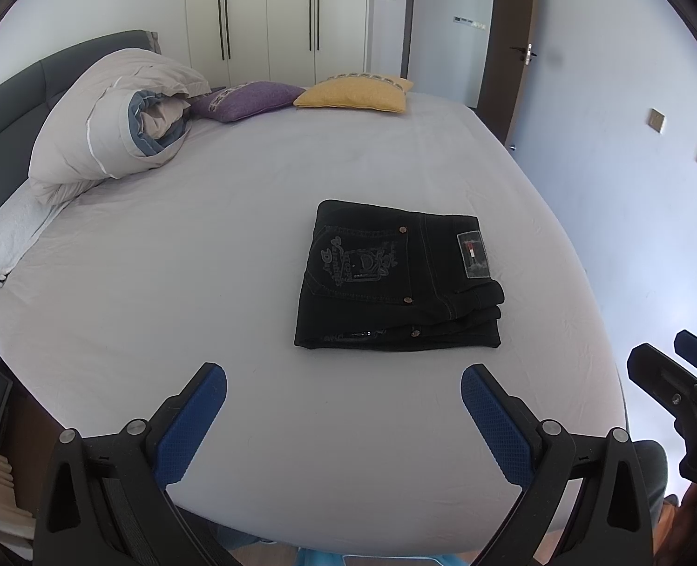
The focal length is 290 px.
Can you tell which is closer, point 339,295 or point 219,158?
point 339,295

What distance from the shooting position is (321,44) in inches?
71.81

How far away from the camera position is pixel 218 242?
44.4 centimetres

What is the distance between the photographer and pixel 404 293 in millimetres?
349

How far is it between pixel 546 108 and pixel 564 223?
39.41 inches

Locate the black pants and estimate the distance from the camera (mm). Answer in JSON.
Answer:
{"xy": [398, 277], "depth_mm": 363}

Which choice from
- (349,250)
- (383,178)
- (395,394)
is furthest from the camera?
(383,178)

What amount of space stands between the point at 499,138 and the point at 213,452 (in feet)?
10.007

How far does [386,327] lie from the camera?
0.310 meters

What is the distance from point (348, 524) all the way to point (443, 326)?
236 millimetres

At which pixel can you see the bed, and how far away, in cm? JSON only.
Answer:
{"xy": [259, 245], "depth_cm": 44.1}

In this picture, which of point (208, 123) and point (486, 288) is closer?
point (486, 288)

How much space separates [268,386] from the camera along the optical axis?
0.956ft

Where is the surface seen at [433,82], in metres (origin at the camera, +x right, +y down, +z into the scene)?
(1.082, -2.556, 2.924)

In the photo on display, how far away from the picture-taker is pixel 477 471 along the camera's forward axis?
0.228 m

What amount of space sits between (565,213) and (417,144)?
147.5 cm

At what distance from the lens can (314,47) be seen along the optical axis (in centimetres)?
184.0

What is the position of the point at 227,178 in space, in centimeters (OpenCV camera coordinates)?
(-27.4, -23.8, 58.8)

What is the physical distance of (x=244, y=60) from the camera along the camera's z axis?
1.882m
